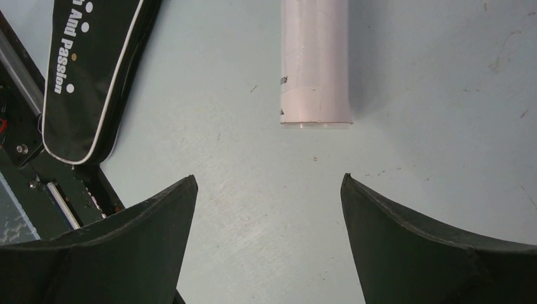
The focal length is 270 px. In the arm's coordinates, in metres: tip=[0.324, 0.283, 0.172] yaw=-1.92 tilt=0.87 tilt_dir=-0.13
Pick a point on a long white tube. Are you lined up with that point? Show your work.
Long white tube: at (314, 82)
Spot straight below the gripper: (304, 160)
Gap right in the image ≈ 0.016 m
Gap up in the image ≈ 0.072 m
Image right, in the arm's axes = (cos(yaw), sin(yaw)) = (cos(-1.92), sin(-1.92)) = (-0.342, -0.940)
Image up, in the arm's axes = (-sin(yaw), cos(yaw)) = (0.940, -0.342)
Move = gap right · image right + gap up · image up = 0.016 · (-0.342, -0.940) + 0.072 · (0.940, -0.342) = (0.062, -0.040) m
New position = tip + move = (0.324, 0.283) + (0.062, -0.040) = (0.386, 0.243) m
Distance to move = √(0.062² + (-0.040)²) = 0.074 m
Lined up (within 0.02 m)? 0.074 ≥ 0.02, so no
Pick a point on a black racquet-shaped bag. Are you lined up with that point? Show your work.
Black racquet-shaped bag: at (101, 28)
Spot straight below the gripper: (304, 160)
Gap right in the image ≈ -0.240 m
Gap up in the image ≈ 0.155 m
Image right, in the arm's axes = (cos(yaw), sin(yaw)) = (cos(-1.92), sin(-1.92)) = (-0.342, -0.940)
Image up, in the arm's axes = (-sin(yaw), cos(yaw)) = (0.940, -0.342)
Move = gap right · image right + gap up · image up = -0.240 · (-0.342, -0.940) + 0.155 · (0.940, -0.342) = (0.228, 0.173) m
New position = tip + move = (0.324, 0.283) + (0.228, 0.173) = (0.552, 0.456) m
Distance to move = √(0.228² + 0.173²) = 0.286 m
Lined up (within 0.02 m)? 0.286 ≥ 0.02, so no
